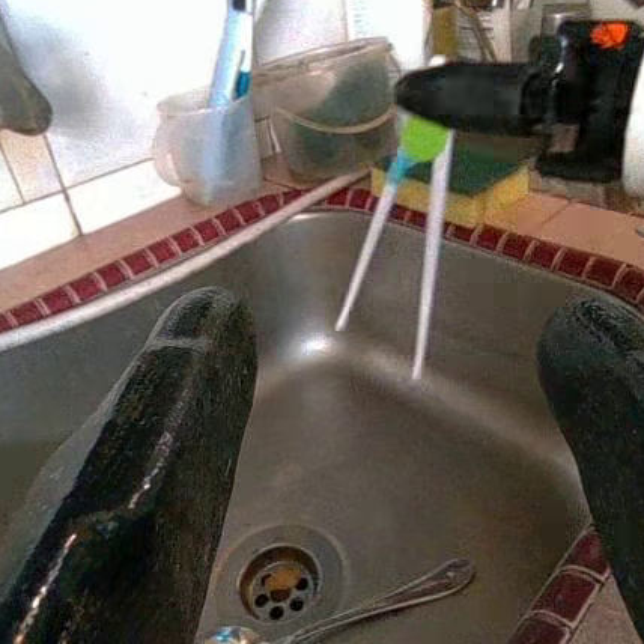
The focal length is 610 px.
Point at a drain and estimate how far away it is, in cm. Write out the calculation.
Position in the image: (280, 583)
Endpoints: (239, 583), (319, 583)
Span in pixels = 319 - 239 = 80 px
True span ≈ 5.2 cm
Depth = focal length × true span / span in pixels = 610 × 5.2 / 80 = 39.6 cm
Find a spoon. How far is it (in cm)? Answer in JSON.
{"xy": [458, 572], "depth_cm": 38.5}
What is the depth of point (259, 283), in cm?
48.6
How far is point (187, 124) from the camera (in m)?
0.448
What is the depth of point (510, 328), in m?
0.421
